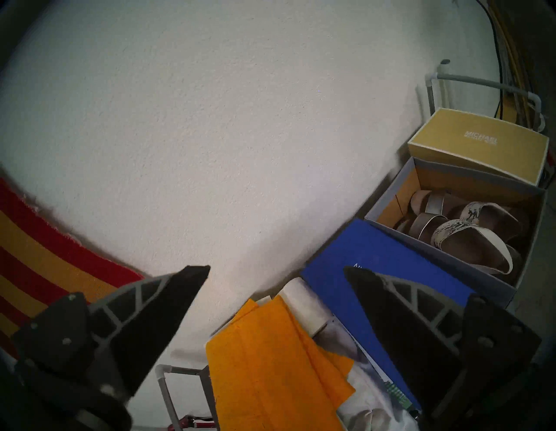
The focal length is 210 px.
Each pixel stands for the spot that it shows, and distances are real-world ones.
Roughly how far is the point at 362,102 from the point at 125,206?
453 millimetres

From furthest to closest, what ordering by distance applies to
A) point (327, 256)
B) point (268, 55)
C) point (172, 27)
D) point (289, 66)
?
point (327, 256) → point (289, 66) → point (268, 55) → point (172, 27)

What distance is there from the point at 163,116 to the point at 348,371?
1.426ft

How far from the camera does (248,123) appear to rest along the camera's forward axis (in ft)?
1.005

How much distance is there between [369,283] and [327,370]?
0.874ft

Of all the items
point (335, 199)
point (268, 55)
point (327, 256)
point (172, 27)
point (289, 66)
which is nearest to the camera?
point (172, 27)

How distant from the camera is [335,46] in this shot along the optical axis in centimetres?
31.9

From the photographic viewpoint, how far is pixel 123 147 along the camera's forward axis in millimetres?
236

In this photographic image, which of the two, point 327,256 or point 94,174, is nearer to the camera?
point 94,174

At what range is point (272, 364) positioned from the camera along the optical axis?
29.4 cm

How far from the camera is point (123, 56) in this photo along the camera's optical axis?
7.61 inches

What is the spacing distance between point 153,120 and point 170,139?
0.103 ft

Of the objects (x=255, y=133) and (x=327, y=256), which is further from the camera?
(x=327, y=256)

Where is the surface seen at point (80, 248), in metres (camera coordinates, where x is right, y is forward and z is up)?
(-0.259, 0.238, -0.045)

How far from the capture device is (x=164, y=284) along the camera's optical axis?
81mm

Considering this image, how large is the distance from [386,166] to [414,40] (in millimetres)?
316

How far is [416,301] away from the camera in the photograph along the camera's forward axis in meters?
0.071

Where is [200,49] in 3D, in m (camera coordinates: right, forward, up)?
(-0.094, 0.233, 0.204)

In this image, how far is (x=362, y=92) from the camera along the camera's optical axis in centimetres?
38.8

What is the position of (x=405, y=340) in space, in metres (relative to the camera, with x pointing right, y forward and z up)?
(0.045, 0.066, -0.044)

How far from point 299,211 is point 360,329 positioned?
0.237 m

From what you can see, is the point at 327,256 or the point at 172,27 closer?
the point at 172,27

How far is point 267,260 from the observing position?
0.445 m
